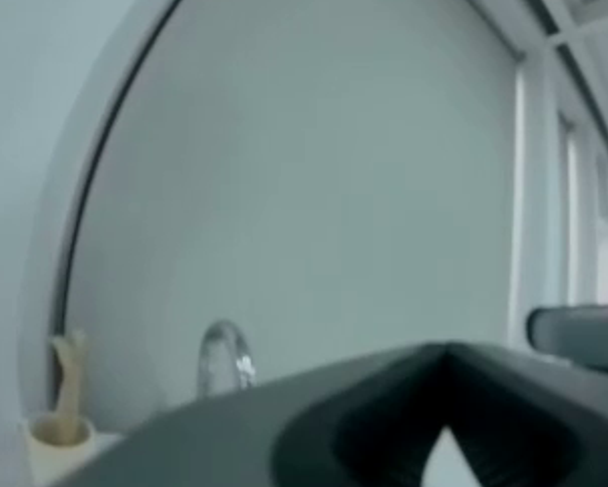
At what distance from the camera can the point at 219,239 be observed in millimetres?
635

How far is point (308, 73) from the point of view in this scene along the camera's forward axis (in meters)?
0.70

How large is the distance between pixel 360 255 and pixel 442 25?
1.01m

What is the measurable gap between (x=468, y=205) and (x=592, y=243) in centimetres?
145.0

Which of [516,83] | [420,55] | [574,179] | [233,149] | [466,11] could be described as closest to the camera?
[233,149]

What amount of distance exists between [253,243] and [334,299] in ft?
0.77

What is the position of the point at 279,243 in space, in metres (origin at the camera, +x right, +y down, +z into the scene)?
(-0.051, 0.000, 0.689)

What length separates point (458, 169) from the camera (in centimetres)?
97.5

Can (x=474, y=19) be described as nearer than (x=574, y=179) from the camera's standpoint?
Yes

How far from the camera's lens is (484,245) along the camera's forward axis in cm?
104.9

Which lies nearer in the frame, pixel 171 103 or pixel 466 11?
pixel 171 103

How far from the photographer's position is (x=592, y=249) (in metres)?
1.46

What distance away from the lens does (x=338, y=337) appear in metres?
0.75

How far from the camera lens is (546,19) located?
3.563ft

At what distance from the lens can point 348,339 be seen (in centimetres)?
76.3

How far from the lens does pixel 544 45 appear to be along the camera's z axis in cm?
112.2

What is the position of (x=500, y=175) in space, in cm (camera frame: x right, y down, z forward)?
(85.9, -29.7, 112.7)

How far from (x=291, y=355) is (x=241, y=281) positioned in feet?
0.65

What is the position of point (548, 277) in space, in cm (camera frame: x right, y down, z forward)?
(105.0, 19.7, 104.8)

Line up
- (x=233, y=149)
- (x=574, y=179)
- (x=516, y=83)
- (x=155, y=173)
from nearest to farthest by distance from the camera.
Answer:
1. (x=155, y=173)
2. (x=233, y=149)
3. (x=516, y=83)
4. (x=574, y=179)

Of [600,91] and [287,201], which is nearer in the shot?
[287,201]

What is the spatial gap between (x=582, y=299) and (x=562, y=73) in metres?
1.65

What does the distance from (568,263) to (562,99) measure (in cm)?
126.3
